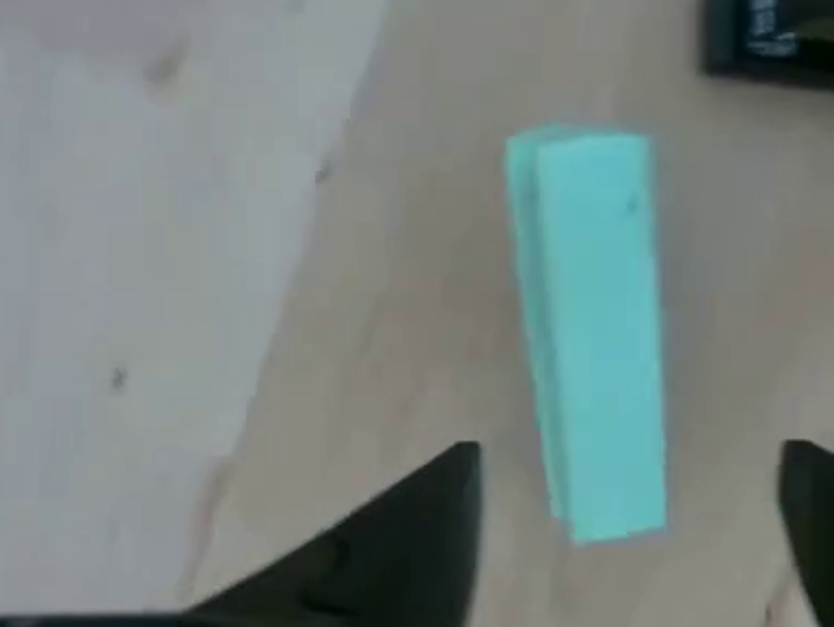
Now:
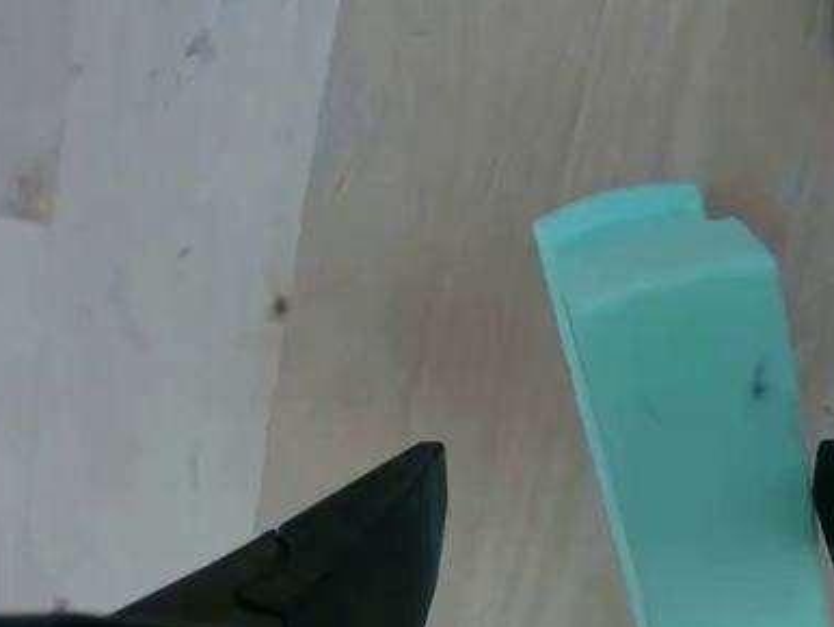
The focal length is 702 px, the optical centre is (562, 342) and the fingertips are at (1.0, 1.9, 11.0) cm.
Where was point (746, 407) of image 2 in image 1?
[624, 217]
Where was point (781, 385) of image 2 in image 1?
[643, 207]
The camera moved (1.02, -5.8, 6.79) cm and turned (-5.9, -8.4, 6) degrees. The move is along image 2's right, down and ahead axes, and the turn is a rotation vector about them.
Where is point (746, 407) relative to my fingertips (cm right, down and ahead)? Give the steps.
Same point in image 1: (624, 217)
Lens distortion: small
With the camera's turn undone = (624, 217) rotated by (5.9, 8.4, -6) degrees = (715, 125)
Disparity in y = 125 - 407 = -282 px
Pixels from centre = 125 - 342 = -217 px
Depth = (focal length × move down - pixels from centre × move ahead) / disparity = (702 × (-5.8) - (-217) × 6.79) / (-282) = (-4071.6 - (-1473.43)) / (-282) = -2598.17 / (-282) = 9.2 cm
Right of the camera = (x - centre x) × depth / focal length = (746 - 562) × 9.2 / 702 = 2.4 cm
Down from the camera = (y - centre y) × depth / focal length = (407 - 342) × 9.2 / 702 = 0.9 cm
Offset = (right, down, depth) - fingertips = (2.4, 0.9, 9.2) - (1.0, 1.9, 11.0) = (1.4, -1.0, -1.8) cm
Would closing now pinch that exact spot? maybe
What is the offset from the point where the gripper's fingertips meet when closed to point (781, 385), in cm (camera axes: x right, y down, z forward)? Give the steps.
Same point in image 1: (643, 207)
Lens distortion: small
With the camera's turn undone = (643, 207) rotated by (5.9, 8.4, -6) degrees = (734, 112)
Disparity in y = 112 - 385 = -273 px
Pixels from centre = 112 - 342 = -230 px
Depth = (focal length × move down - pixels from centre × move ahead) / disparity = (702 × (-5.8) - (-230) × 6.79) / (-273) = (-4071.6 - (-1561.7)) / (-273) = -2509.9 / (-273) = 9.2 cm
Right of the camera = (x - centre x) × depth / focal length = (781 - 562) × 9.2 / 702 = 2.9 cm
Down from the camera = (y - centre y) × depth / focal length = (385 - 342) × 9.2 / 702 = 0.6 cm
Offset = (right, down, depth) - fingertips = (2.9, 0.6, 9.2) - (1.0, 1.9, 11.0) = (1.9, -1.3, -1.8) cm
Would closing now pinch that exact spot? no
